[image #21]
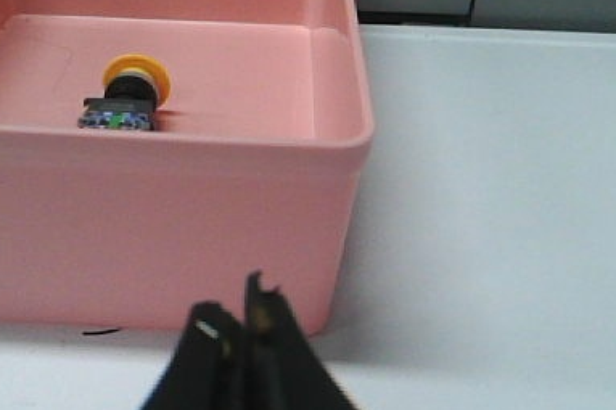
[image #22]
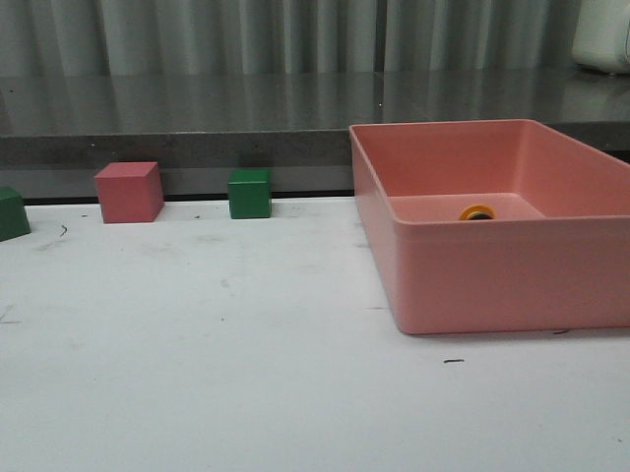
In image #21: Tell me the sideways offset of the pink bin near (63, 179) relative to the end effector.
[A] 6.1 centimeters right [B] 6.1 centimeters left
B
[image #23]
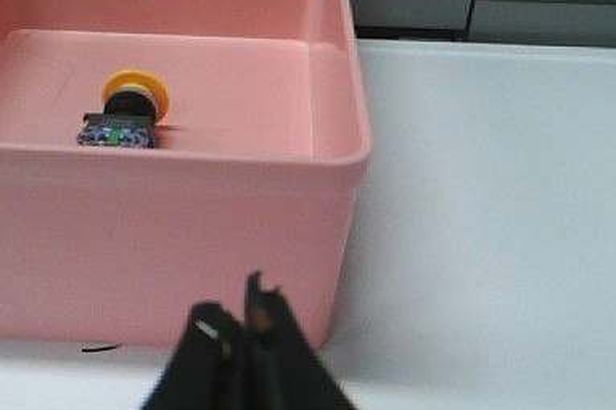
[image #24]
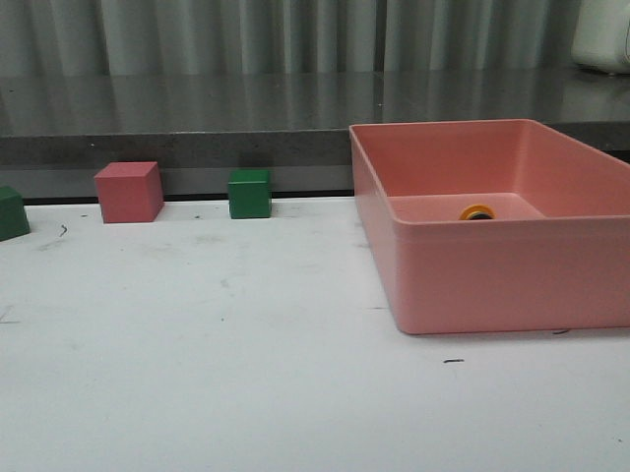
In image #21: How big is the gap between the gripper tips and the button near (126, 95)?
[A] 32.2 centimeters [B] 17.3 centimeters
A
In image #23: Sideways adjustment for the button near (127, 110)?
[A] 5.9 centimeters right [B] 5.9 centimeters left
B
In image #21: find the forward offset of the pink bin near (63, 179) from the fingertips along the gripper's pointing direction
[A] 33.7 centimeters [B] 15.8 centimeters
B
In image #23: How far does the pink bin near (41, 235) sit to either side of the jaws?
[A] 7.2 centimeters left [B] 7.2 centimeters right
A
